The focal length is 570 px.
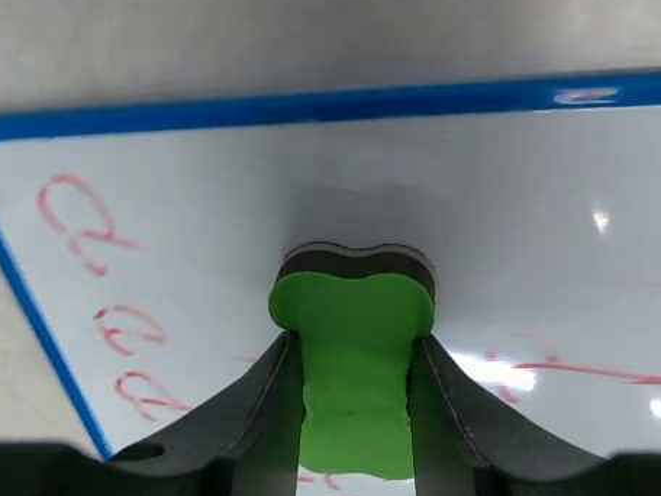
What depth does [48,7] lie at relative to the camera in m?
0.138

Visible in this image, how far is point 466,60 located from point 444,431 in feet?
0.250

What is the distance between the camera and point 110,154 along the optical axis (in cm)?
14.6

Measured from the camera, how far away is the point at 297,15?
12.5cm

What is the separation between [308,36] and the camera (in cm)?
12.5

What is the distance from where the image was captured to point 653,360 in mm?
147

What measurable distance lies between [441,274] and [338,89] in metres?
0.053

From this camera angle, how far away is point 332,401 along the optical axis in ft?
0.506

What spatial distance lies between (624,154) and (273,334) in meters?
0.104

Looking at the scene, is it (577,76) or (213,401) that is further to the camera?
(577,76)

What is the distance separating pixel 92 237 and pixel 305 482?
11.4 centimetres

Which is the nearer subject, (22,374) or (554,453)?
(554,453)

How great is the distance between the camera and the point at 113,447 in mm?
208

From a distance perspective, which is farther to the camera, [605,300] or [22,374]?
[22,374]

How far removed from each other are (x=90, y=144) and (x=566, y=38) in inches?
4.51

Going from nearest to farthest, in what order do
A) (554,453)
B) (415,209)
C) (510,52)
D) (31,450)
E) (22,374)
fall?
(31,450), (554,453), (510,52), (415,209), (22,374)

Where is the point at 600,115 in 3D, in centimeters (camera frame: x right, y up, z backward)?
(5.7, 2.8, -11.7)

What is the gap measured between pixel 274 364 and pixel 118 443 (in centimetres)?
12.5

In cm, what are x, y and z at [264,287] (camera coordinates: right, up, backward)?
(-1.8, -1.1, -15.7)

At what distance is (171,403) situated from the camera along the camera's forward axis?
0.622 feet

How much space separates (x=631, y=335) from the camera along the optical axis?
0.144 m

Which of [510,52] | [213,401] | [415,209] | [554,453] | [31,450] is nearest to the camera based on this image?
[31,450]

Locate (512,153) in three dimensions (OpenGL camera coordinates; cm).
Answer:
(4.1, 2.1, -12.5)
